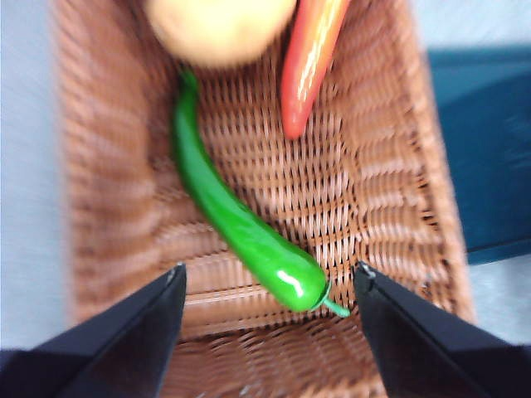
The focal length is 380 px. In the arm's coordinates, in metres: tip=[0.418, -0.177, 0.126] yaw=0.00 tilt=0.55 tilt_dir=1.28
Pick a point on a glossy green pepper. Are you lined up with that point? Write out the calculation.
Glossy green pepper: at (241, 224)
Going straight down, the gripper lands at: (245, 270)
Gap right in the picture ≈ -0.003 m
Gap up in the picture ≈ 0.027 m
Picture right, in the arm's axes = (cos(yaw), sin(yaw)) = (cos(0.00), sin(0.00)) = (1.000, 0.000)
Picture up, in the arm's axes = (-sin(yaw), cos(yaw)) = (0.000, 1.000)
Move = gap right × picture right + gap up × picture up = -0.003 × (1.000, 0.000) + 0.027 × (0.000, 1.000) = (-0.003, 0.027) m
New position = tip + move = (0.418, -0.177) + (-0.003, 0.027) = (0.415, -0.150) m
Distance to move = √((-0.003)² + 0.027²) = 0.027 m
Lined up (within 0.02 m)? 0.027 ≥ 0.02, so no
